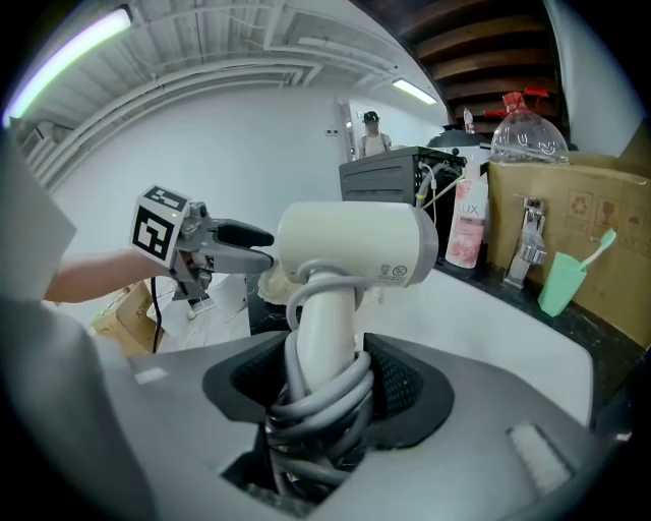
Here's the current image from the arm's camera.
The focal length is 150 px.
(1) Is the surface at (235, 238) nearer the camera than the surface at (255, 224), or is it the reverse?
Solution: The surface at (235, 238)
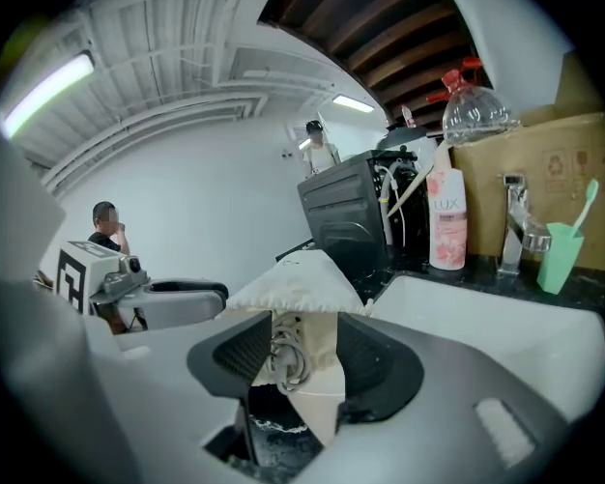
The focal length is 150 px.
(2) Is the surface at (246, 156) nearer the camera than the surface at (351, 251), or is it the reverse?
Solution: The surface at (351, 251)
